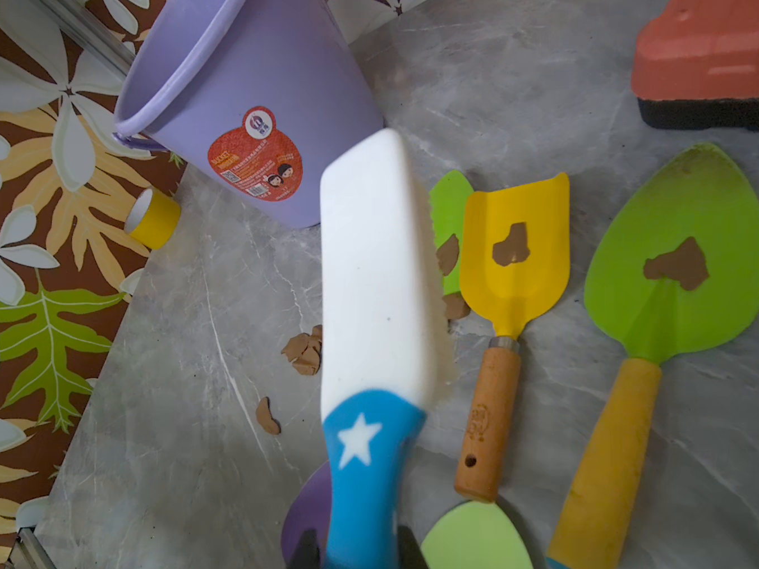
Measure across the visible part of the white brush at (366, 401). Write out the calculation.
True span ≈ 3.0 cm
Edges: (321, 400), (434, 403)
Span in the image = √((434 - 321)² + (403 - 400)²) = 113 px
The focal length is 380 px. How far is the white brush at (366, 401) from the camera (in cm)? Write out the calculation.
Depth = focal length · true span / span in the image = 380 · 3.0 / 113 = 10.1 cm
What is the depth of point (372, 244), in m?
0.113
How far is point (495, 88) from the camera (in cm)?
32.2
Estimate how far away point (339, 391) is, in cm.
10.0
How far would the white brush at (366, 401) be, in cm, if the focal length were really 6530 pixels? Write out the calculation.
Depth = focal length · true span / span in the image = 6530 · 3.0 / 113 = 173.4 cm
